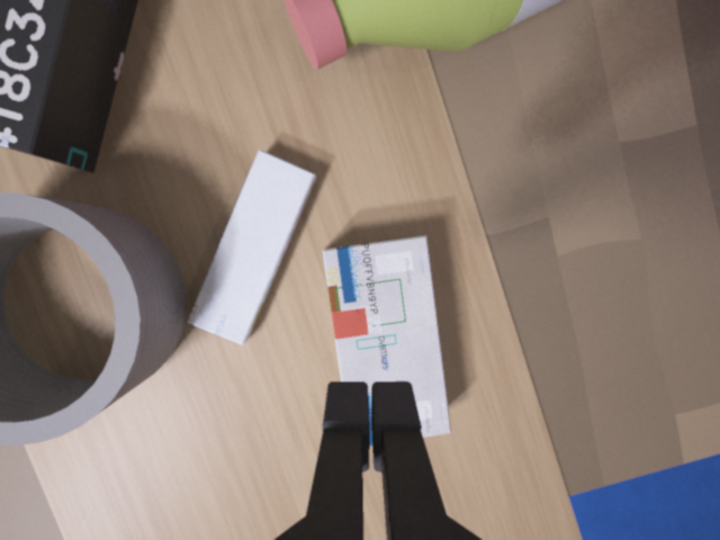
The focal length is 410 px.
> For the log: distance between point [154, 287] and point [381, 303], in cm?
10 cm.
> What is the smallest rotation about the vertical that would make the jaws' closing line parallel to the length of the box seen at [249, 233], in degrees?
67°.
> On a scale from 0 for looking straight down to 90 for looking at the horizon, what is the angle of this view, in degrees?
5°.
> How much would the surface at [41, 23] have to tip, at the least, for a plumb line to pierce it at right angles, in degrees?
0°.
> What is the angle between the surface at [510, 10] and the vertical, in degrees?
16°.
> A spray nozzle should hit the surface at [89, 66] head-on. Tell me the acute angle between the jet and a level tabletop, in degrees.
0°.
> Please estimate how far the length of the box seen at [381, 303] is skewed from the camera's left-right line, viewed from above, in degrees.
82°.
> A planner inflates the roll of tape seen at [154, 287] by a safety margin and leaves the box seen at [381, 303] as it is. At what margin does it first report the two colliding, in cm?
7 cm.
